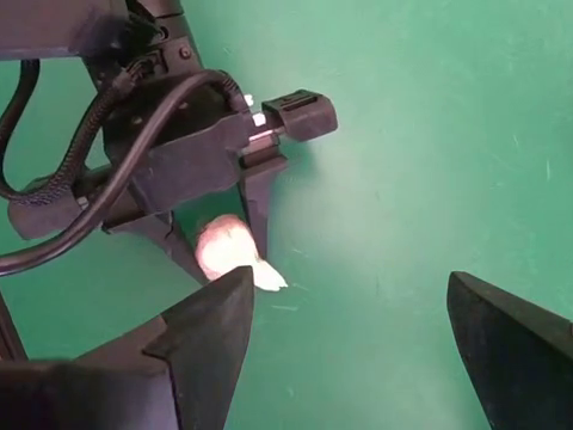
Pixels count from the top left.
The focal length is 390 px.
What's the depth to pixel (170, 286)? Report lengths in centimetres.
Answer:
29.9
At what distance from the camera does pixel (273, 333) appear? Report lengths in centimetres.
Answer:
29.5
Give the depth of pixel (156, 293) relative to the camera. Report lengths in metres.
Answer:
0.299
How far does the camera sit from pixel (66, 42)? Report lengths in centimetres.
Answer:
13.9
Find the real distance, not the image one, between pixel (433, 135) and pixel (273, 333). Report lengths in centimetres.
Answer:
20.2
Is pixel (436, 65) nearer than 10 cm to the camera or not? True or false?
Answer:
false
